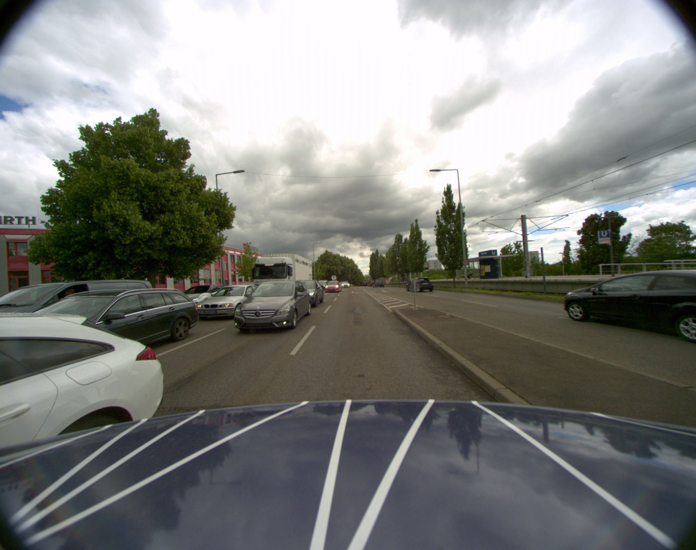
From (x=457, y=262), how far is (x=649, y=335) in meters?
18.6

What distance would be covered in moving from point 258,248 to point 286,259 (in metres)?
40.5

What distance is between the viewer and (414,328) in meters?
7.09

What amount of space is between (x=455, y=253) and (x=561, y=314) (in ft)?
51.5

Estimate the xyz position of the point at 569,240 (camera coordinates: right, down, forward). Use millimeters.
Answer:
(32197, -5481, 35776)

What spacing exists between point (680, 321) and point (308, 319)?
9848 mm

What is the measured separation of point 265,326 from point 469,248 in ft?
77.7

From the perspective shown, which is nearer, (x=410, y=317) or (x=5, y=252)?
(x=410, y=317)

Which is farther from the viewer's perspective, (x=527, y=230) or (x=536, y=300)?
(x=527, y=230)

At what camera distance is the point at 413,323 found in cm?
779

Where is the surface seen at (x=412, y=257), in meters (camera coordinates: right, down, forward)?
(9.15, -2.92, 35.60)

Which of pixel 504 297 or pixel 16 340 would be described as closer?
pixel 16 340

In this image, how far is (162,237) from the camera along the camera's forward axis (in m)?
13.1

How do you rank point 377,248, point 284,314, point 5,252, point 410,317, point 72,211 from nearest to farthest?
1. point 284,314
2. point 410,317
3. point 72,211
4. point 5,252
5. point 377,248

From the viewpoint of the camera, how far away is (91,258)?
38.3ft

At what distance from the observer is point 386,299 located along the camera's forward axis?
17393 mm

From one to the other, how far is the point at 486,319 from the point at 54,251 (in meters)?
19.0

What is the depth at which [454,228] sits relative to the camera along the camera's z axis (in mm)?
24426

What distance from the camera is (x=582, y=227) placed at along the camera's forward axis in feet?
135

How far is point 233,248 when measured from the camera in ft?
143

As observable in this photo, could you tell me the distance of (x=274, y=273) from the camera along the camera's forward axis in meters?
18.8

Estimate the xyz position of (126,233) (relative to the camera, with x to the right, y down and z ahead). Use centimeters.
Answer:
(-1006, -201, 1102)

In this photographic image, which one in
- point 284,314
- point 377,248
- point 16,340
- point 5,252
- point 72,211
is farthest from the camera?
point 377,248
